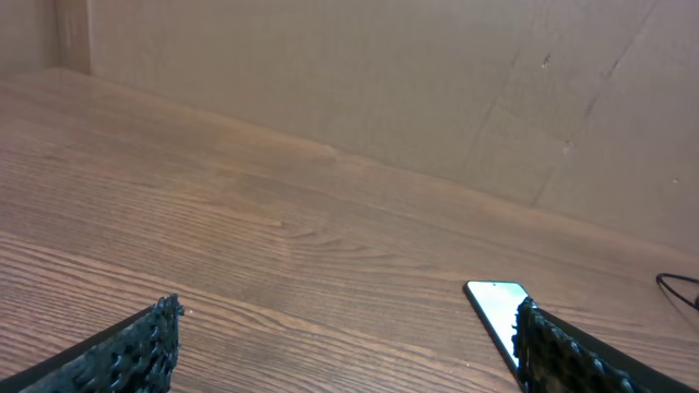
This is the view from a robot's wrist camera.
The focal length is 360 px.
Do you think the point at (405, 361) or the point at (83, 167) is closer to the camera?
The nearer to the camera, of the point at (405, 361) and the point at (83, 167), is the point at (405, 361).
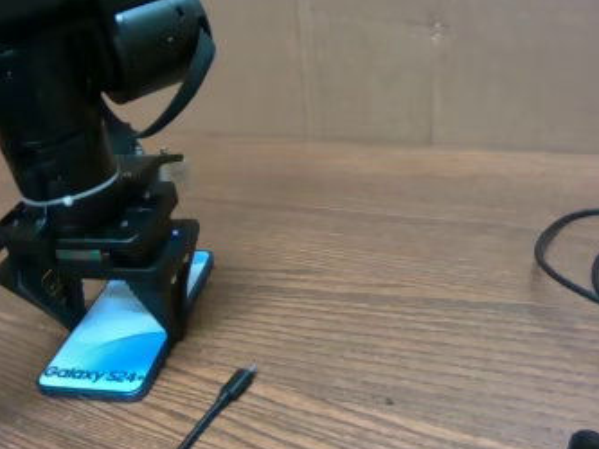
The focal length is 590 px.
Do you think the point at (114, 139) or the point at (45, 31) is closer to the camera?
The nearer to the camera, of the point at (114, 139) and the point at (45, 31), is the point at (45, 31).
